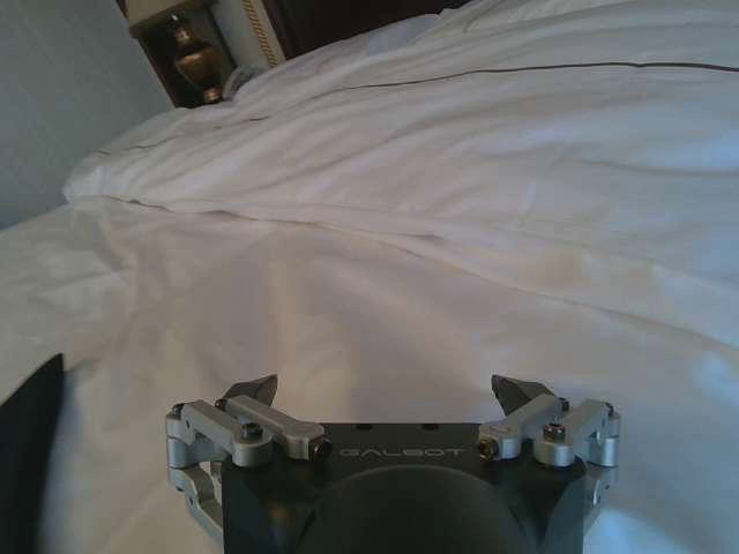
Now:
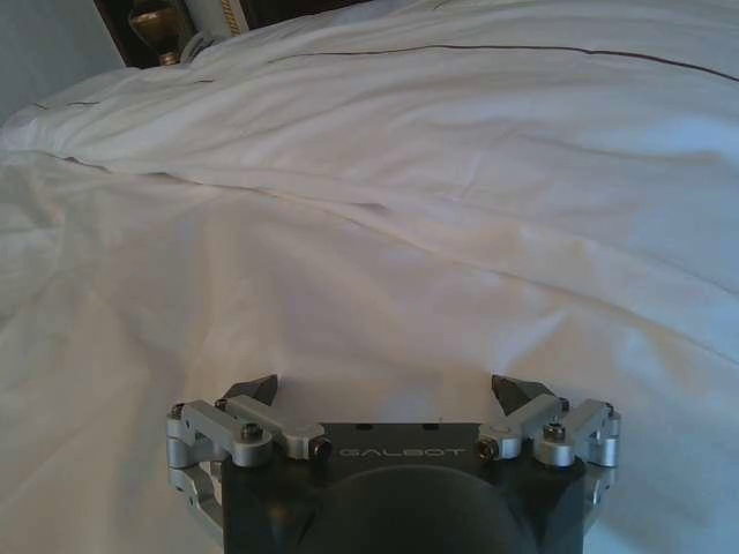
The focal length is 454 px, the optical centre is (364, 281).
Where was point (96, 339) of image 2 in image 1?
[180, 378]
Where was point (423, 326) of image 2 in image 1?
[490, 356]
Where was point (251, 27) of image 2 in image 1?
[287, 56]
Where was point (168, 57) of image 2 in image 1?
[211, 93]
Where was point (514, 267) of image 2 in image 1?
[578, 293]
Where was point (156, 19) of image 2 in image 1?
[199, 59]
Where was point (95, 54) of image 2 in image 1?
[145, 96]
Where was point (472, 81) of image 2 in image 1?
[519, 106]
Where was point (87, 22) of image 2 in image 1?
[137, 68]
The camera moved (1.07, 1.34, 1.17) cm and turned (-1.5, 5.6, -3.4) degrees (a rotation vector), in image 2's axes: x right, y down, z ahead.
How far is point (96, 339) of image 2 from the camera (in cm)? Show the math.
Match in image 1: (180, 378)
Lens distortion: small
Corrected for the turn = (180, 378) rotated by (1.5, -5.6, 3.4) degrees = (122, 357)
Shift in x = 122 - 96 = 26 px
Pixels from centre = 122 - 364 = -242 px
Depth = (focal length × move right - pixels from centre × move ahead) / shift = (454 × 1.07 - (-242) × 1.17) / 26 = (485.78 - (-283.14)) / 26 = 768.92 / 26 = 29.6 cm
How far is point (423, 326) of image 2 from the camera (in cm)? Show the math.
Match in image 1: (490, 356)
Lens distortion: small
Corrected for the turn = (490, 356) rotated by (1.5, -5.6, 3.4) degrees = (439, 348)
Shift in y = 348 - 326 = 22 px
Pixels from centre = 348 - 281 = 67 px
Depth = (focal length × move down - pixels from centre × move ahead) / shift = (454 × 1.34 - 67 × 1.17) / 22 = (608.36 - 78.39) / 22 = 529.97 / 22 = 24.1 cm
